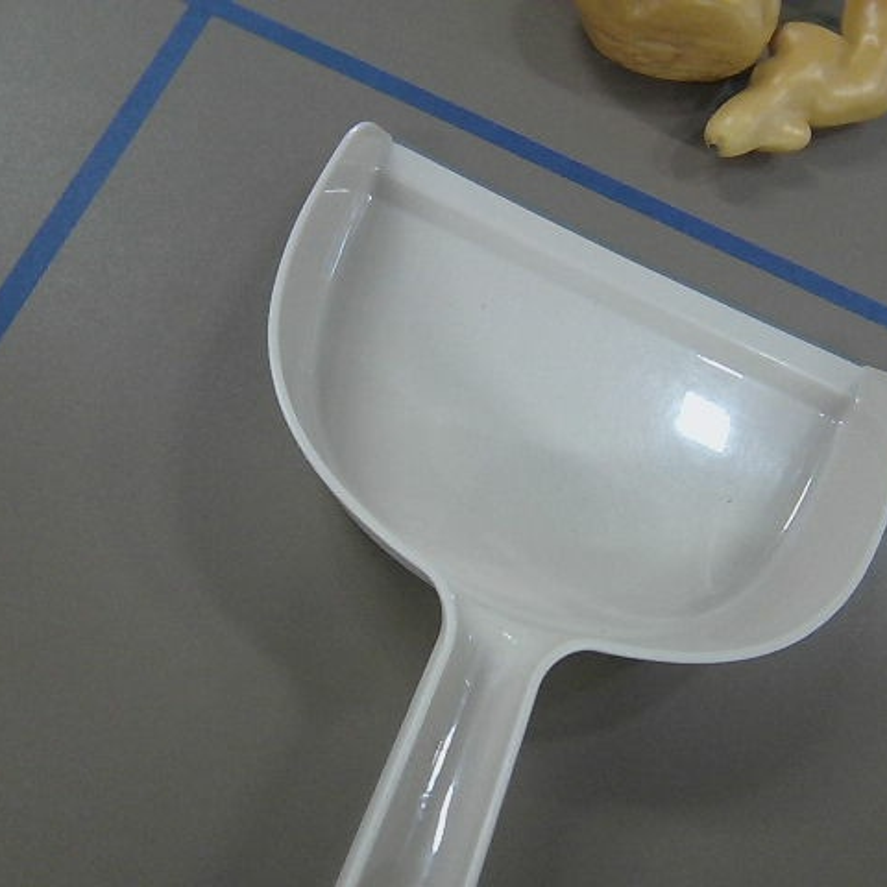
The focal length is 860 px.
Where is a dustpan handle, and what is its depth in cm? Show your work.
Position in the image: (425, 830)
Opposite edges: (397, 743), (505, 785)
Apparent size = √((505 - 397)² + (785 - 743)²) = 116 px
Real size ≈ 2.9 cm
Depth = focal length × real size / apparent size = 860 × 2.9 / 116 = 21.5 cm
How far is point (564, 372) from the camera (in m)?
0.333
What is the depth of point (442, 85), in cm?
36.2
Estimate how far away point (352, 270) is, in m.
0.326
